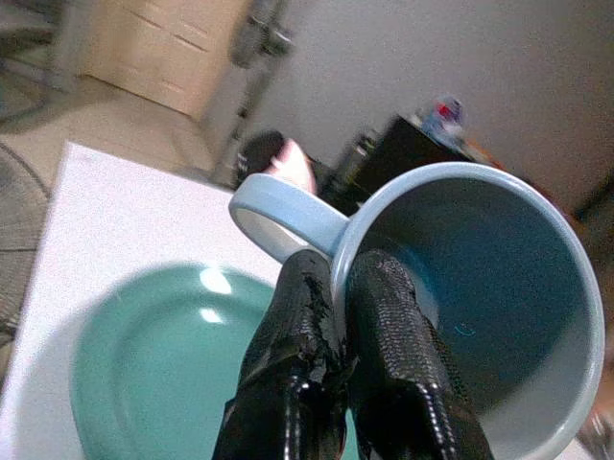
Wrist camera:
Prompt: i need the depth for pixel [539, 371]
In centimeters, please.
Response: approximately 11.2 cm

Prompt: Work out whether pixel [186, 230] or the pale blue ceramic mug at [481, 316] is the more distant one.
Response: pixel [186, 230]

